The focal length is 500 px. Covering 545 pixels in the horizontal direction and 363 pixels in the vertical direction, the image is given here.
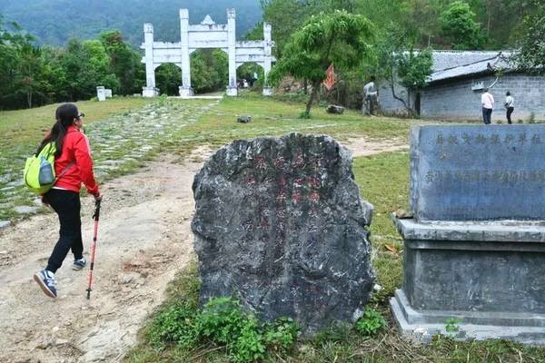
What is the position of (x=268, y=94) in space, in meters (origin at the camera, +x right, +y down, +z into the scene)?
(-0.28, -5.98, 34.72)

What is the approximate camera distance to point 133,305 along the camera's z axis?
4.02 meters

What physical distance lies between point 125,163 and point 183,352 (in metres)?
7.06

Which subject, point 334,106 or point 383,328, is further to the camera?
point 334,106

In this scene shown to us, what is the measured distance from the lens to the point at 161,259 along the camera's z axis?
4973 millimetres

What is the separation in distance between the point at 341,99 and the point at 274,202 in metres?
30.0

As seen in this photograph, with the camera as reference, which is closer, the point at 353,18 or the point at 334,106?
the point at 353,18

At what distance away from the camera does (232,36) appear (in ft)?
122

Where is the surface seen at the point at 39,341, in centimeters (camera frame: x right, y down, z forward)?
(-165, 113, 356)

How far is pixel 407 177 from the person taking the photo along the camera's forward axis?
8.59m

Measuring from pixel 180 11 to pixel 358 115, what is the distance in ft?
63.4

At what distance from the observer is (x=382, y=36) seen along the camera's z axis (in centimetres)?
2712

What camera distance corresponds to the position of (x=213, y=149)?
12.1 metres

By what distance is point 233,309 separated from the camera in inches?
136

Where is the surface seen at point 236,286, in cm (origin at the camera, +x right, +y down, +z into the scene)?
(-25, 74, 354)

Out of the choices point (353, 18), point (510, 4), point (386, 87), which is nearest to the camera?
point (353, 18)

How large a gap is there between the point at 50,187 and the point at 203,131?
449 inches

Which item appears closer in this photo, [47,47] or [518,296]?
[518,296]

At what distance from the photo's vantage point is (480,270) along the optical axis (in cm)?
338

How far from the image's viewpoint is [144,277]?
4578 millimetres

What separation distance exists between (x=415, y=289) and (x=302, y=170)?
1.13 m

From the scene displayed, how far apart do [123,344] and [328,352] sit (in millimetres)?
1408

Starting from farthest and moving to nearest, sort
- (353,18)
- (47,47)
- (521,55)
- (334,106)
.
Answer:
1. (47,47)
2. (334,106)
3. (353,18)
4. (521,55)
